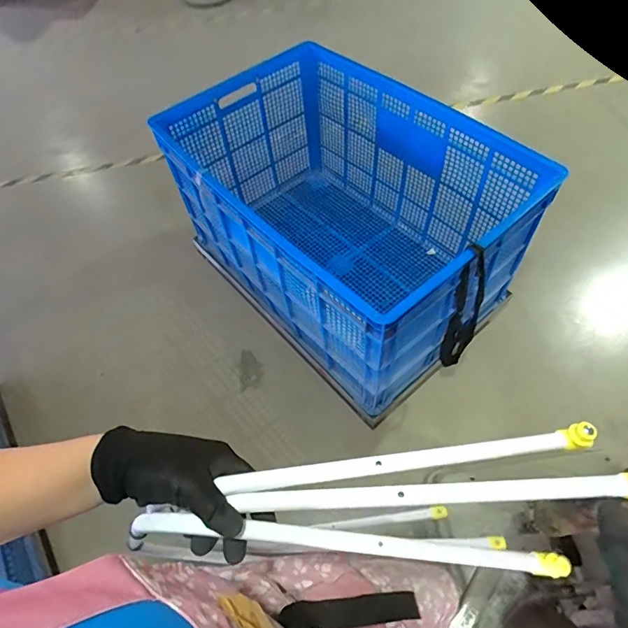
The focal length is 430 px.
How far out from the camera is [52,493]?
0.35m

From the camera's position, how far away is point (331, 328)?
3.909ft

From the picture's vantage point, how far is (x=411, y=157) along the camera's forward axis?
159.0 centimetres

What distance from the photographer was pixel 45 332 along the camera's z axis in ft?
6.76

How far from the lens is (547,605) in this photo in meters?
1.02

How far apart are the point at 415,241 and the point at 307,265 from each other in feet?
2.53

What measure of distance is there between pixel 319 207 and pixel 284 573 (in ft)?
5.46

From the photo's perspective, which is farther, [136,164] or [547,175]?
[136,164]

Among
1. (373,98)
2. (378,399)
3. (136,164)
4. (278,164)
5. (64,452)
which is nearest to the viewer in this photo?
(64,452)

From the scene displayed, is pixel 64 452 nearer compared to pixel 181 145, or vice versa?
pixel 64 452

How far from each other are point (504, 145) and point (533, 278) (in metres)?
1.20

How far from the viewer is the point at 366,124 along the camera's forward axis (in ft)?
5.40

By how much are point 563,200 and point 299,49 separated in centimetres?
152.1

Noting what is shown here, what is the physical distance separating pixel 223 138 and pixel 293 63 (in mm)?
362

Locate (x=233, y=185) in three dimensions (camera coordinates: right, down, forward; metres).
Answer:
(-0.335, -0.538, 1.822)

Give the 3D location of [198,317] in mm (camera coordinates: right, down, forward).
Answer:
(-441, 12, 1669)

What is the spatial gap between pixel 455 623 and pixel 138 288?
1.55 metres

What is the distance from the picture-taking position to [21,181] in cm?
241.1

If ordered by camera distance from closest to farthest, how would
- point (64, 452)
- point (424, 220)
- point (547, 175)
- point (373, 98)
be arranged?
point (64, 452) < point (547, 175) < point (373, 98) < point (424, 220)

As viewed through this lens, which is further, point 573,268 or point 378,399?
point 573,268

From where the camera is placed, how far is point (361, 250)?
1802 mm

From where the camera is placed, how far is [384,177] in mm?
1748

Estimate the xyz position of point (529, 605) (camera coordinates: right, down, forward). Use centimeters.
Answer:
(52.4, 70.7, 105.6)
